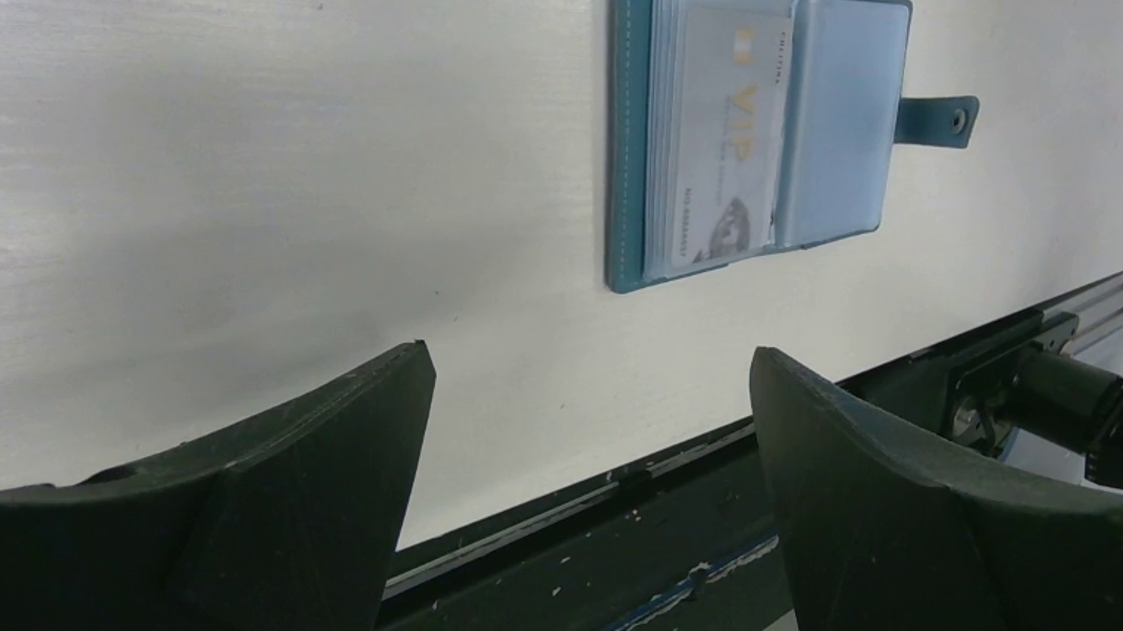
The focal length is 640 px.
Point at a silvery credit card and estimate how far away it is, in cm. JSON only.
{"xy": [735, 53], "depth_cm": 21.7}
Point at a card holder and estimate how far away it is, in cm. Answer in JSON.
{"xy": [848, 112], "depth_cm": 26.3}
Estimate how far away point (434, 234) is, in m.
0.187
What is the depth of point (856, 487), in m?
0.084
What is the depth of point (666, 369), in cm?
26.3
